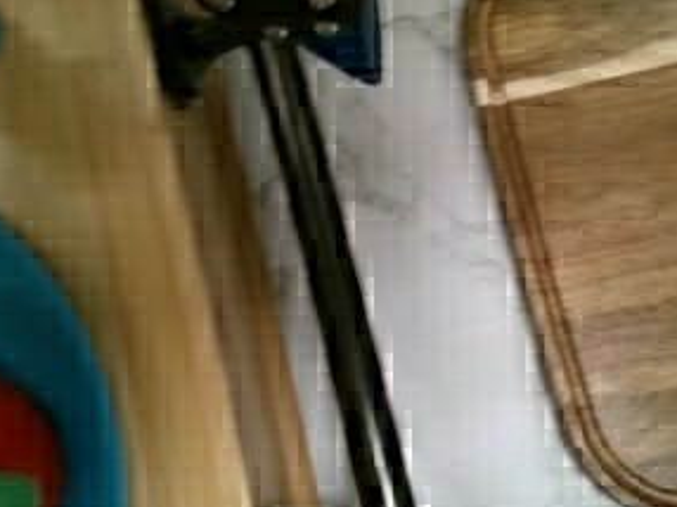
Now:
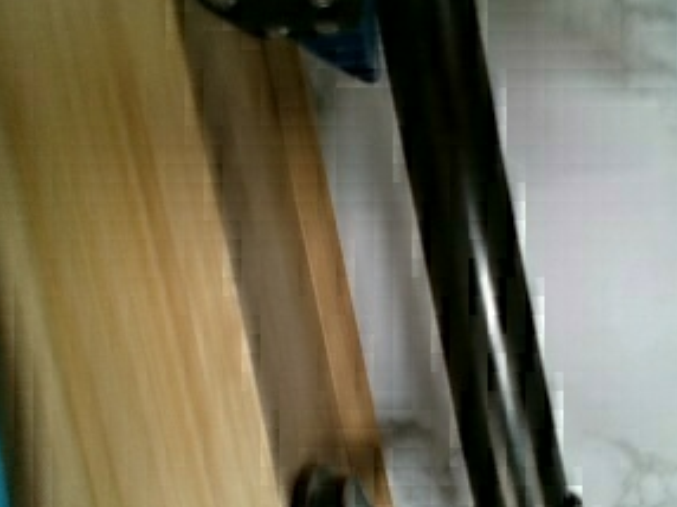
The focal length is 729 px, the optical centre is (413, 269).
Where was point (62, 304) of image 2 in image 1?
[144, 392]
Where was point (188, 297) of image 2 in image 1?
[203, 386]
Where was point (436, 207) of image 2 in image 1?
[335, 346]
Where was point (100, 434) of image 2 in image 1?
[158, 456]
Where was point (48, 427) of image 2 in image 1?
[133, 454]
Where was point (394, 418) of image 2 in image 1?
[336, 505]
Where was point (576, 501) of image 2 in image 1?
out of view
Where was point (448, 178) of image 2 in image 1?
[341, 331]
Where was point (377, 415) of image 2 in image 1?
[322, 502]
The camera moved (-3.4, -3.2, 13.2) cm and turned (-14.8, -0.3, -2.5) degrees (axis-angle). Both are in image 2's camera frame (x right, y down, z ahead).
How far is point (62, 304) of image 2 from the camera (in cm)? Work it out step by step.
In image 1: (144, 392)
Lens distortion: small
Corrected for the turn = (144, 392) rotated by (14.8, 0.3, 2.5) degrees = (149, 191)
Disparity in y = 191 - 304 = -113 px
Pixels from centre = 191 - 269 = -78 px
Depth = (focal length * move down - pixels from centre * move ahead) / disparity = (729 * (-3.2) - (-78) * 13.2) / (-113) = (-2332.8 - (-1029.6)) / (-113) = -1303.2 / (-113) = 11.5 cm
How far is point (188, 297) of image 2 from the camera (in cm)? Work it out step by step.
In image 1: (203, 386)
Lens distortion: small
Corrected for the turn = (203, 386) rotated by (14.8, 0.3, 2.5) degrees = (208, 187)
Disparity in y = 187 - 297 = -110 px
Pixels from centre = 187 - 269 = -82 px
Depth = (focal length * move down - pixels from centre * move ahead) / disparity = (729 * (-3.2) - (-82) * 13.2) / (-110) = (-2332.8 - (-1082.4)) / (-110) = -1250.4 / (-110) = 11.4 cm
